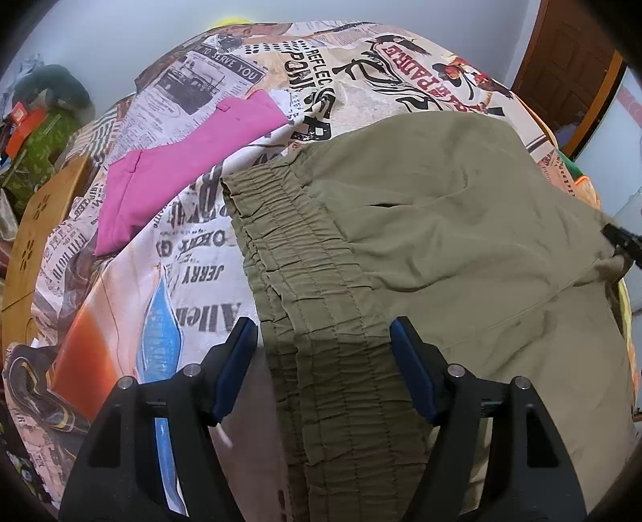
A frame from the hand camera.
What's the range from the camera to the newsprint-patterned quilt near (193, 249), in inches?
6.5 in
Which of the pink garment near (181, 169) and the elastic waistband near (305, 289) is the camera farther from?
the pink garment
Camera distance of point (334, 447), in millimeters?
81 mm
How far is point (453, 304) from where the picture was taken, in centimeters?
11.5 cm
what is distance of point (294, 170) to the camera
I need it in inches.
6.9 in
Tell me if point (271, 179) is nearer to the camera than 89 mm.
nope
